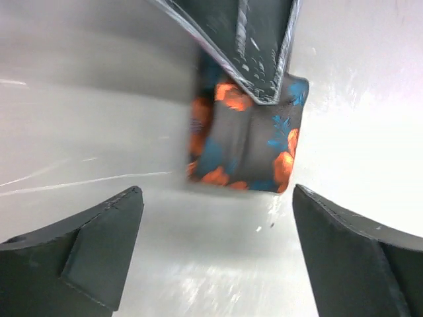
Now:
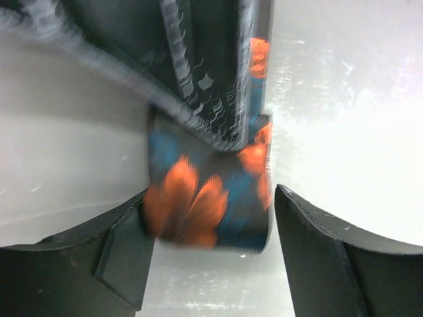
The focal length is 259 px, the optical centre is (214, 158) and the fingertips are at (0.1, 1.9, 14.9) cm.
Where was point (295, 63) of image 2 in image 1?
[308, 66]
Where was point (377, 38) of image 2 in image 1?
[377, 50]
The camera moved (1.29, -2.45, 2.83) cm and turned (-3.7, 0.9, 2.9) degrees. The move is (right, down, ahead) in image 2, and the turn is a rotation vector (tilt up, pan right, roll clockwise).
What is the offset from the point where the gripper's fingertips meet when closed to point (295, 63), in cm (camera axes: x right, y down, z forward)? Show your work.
Same point in image 1: (308, 66)
Lens distortion: small
Without the rotation = (308, 66) rotated by (3.7, -0.9, -2.9) degrees = (301, 43)
Disparity in y = 43 − 63 = -20 px
Pixels from centre = 43 − 158 = -115 px
Depth = (focal length × move down − pixels from centre × move ahead) ÷ disparity = (259 × (-2.45) − (-115) × 2.83) ÷ (-20) = (-634.55 − (-325.45)) ÷ (-20) = -309.1 ÷ (-20) = 15.5 cm
Right of the camera = (x − centre x) × depth ÷ focal length = (295 − 214) × 15.5 ÷ 259 = 4.8 cm
Down from the camera = (y − centre y) × depth ÷ focal length = (63 − 158) × 15.5 ÷ 259 = -5.7 cm
Offset = (right, down, depth) − fingertips = (4.8, -5.7, 15.5) − (0.1, 1.9, 14.9) = (4.7, -7.6, 0.6) cm
Between the fingers? no
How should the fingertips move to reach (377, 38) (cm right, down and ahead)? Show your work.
Same point in image 1: (377, 50)
Lens distortion: small
Without the rotation = (377, 50) rotated by (3.7, -0.9, -2.9) degrees = (370, 23)
Disparity in y = 23 − 38 = -15 px
Pixels from centre = 23 − 158 = -135 px
Depth = (focal length × move down − pixels from centre × move ahead) ÷ disparity = (259 × (-2.45) − (-135) × 2.83) ÷ (-15) = (-634.55 − (-382.05)) ÷ (-15) = -252.5 ÷ (-15) = 16.8 cm
Right of the camera ≈ 10.7 cm
Down from the camera ≈ -8.0 cm
Offset = (right, down, depth) − fingertips = (10.7, -8.0, 16.8) − (0.1, 1.9, 14.9) = (10.6, -9.9, 1.9) cm
Between the fingers? no
